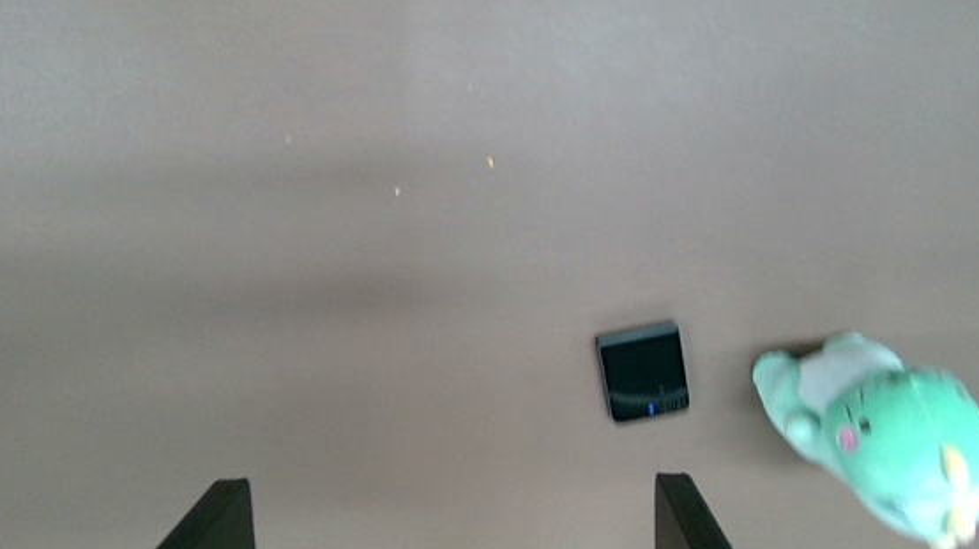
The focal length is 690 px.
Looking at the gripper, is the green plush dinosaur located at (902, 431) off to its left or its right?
right
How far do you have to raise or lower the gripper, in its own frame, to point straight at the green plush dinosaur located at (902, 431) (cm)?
down by 9.7
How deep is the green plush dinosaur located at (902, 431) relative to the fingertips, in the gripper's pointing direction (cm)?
26.8
